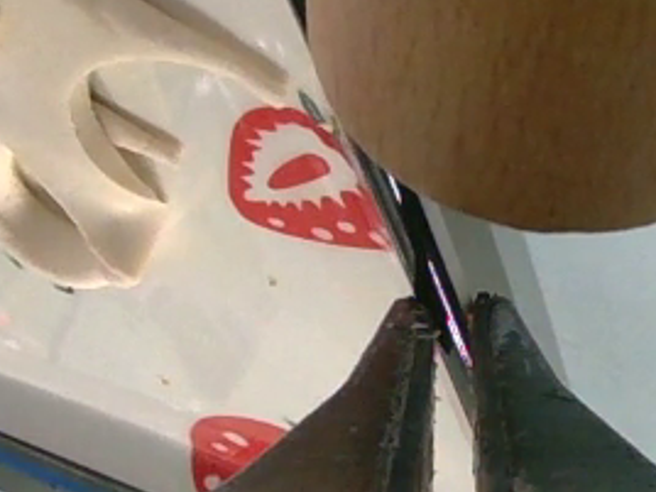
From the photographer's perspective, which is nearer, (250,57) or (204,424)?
(250,57)

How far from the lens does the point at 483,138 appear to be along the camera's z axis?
2.97 inches

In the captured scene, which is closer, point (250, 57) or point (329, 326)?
point (250, 57)

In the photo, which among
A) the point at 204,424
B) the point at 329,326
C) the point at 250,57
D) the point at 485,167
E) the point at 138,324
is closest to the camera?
the point at 485,167

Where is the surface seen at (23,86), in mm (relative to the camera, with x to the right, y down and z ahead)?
(-45, -24, 165)

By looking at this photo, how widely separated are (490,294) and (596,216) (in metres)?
0.07

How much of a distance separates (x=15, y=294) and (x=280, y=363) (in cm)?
8.8

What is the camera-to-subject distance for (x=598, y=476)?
0.08 meters

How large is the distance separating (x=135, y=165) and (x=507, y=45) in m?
0.12

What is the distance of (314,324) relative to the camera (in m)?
0.20

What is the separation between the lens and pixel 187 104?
16.2 centimetres

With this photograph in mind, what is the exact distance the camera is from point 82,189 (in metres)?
0.18

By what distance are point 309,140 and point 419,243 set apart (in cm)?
2.8

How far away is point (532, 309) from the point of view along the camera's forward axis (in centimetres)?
16.2

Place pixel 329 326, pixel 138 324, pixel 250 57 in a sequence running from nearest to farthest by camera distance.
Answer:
pixel 250 57 → pixel 329 326 → pixel 138 324

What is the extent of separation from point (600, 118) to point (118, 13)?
8.9 cm

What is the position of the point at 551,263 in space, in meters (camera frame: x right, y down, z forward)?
(0.033, 0.002, 0.151)

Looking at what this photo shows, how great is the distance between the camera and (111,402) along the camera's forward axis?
1.016 ft

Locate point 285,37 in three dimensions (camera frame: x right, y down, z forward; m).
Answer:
(-0.005, -0.027, 0.136)

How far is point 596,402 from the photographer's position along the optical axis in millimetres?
177

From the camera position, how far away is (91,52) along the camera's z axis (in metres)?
0.15

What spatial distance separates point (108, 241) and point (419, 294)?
73 millimetres

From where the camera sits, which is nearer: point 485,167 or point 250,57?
point 485,167
